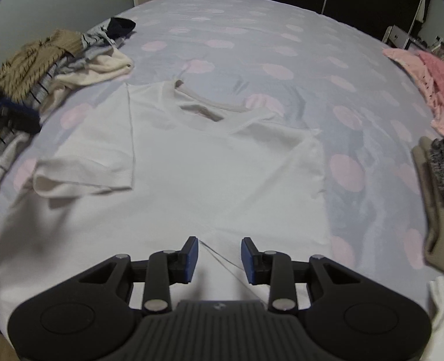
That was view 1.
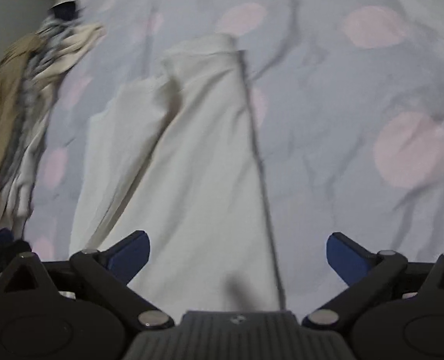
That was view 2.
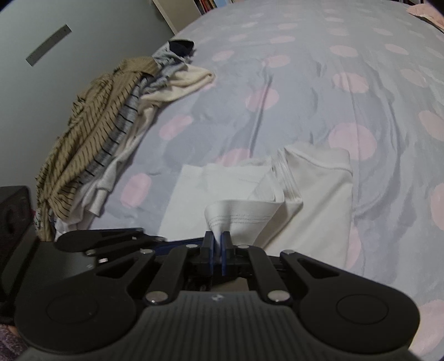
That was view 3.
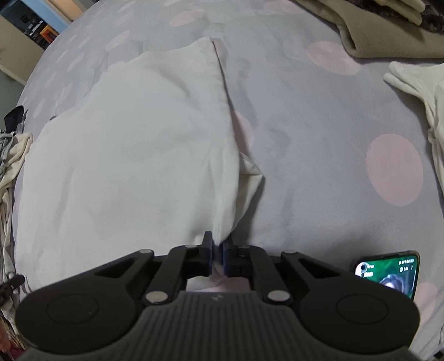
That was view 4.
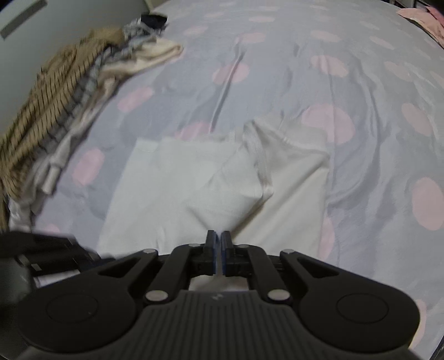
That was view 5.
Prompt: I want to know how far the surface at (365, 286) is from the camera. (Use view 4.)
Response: The distance from the camera to the surface at (365, 286) is 53 mm.

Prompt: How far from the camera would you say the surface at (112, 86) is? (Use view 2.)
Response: The distance between the camera and the surface at (112, 86) comes out to 406 mm.

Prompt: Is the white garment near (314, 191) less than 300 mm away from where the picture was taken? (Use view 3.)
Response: Yes

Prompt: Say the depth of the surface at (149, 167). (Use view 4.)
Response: Seen from the camera, the surface at (149, 167) lies at a depth of 194 mm.

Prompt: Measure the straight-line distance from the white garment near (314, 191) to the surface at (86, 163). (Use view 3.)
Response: The distance of the white garment near (314, 191) from the surface at (86, 163) is about 380 mm.

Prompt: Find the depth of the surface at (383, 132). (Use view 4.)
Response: The camera is separated from the surface at (383, 132) by 151 mm.

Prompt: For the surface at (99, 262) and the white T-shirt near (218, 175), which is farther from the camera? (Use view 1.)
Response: Of the surface at (99, 262) and the white T-shirt near (218, 175), the one sitting further away is the white T-shirt near (218, 175).

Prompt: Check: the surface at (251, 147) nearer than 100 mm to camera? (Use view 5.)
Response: No

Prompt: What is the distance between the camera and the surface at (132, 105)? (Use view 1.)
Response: The camera is separated from the surface at (132, 105) by 342 mm.

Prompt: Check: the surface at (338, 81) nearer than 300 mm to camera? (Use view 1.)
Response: No

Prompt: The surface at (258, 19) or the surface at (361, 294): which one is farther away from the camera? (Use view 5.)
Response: Comparing how far the surface at (258, 19) and the surface at (361, 294) are from the camera, the farther is the surface at (258, 19).

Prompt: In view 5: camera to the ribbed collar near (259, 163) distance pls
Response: The distance from the camera to the ribbed collar near (259, 163) is 184 mm.

